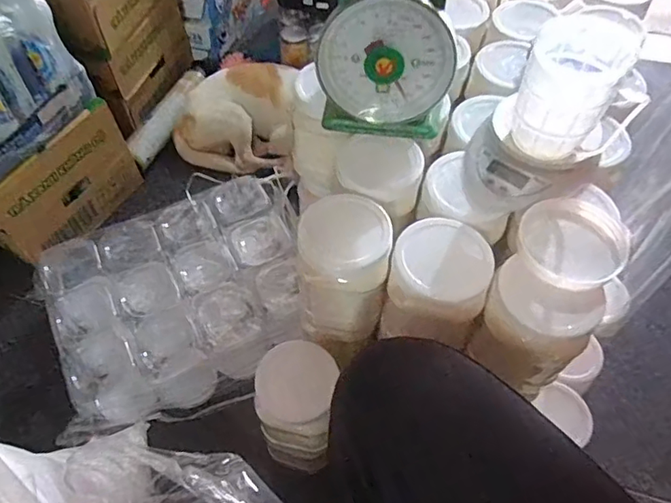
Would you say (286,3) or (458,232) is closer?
(458,232)

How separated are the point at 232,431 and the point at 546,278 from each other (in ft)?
1.923

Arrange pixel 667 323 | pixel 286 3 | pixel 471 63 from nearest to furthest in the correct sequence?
pixel 471 63 < pixel 667 323 < pixel 286 3

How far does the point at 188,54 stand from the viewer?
4.079 feet

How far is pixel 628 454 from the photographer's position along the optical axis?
83.1 centimetres

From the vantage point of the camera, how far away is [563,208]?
53.9 cm

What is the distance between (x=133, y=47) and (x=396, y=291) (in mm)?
819

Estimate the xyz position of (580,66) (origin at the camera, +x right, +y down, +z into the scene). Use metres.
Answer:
(0.232, -0.176, 0.532)

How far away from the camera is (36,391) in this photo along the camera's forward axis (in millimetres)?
871

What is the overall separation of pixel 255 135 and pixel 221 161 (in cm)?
9.0

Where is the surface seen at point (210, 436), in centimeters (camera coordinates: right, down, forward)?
(-20.4, 30.0, 86.2)

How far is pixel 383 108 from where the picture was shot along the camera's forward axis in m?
0.583

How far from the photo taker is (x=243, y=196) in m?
0.919

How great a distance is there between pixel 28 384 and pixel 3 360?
0.245 feet

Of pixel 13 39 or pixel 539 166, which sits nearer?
pixel 539 166

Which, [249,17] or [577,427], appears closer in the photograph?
[577,427]

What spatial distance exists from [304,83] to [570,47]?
11.26 inches

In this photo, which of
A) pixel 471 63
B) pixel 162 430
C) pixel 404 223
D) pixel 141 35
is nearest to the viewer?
pixel 404 223

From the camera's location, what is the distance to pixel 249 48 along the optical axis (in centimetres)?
143.0

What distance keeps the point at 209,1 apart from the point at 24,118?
0.540 meters

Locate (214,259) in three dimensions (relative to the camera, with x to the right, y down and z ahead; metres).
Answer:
(-0.193, 0.014, 0.846)

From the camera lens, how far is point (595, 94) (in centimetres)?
47.0

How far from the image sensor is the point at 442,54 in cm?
53.6
